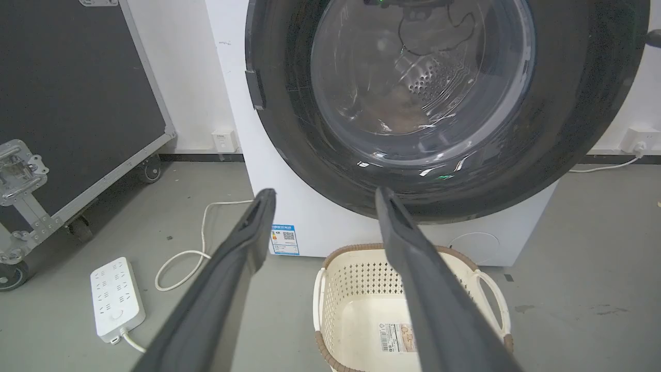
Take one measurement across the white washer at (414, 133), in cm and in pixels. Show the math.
Physical span ≈ 57.7 cm
Endpoints: (238, 133), (602, 133)
Span in pixels = 602 − 238 = 364 px
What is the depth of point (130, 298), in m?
0.605
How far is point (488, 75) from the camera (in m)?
0.397
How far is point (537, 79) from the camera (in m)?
0.343
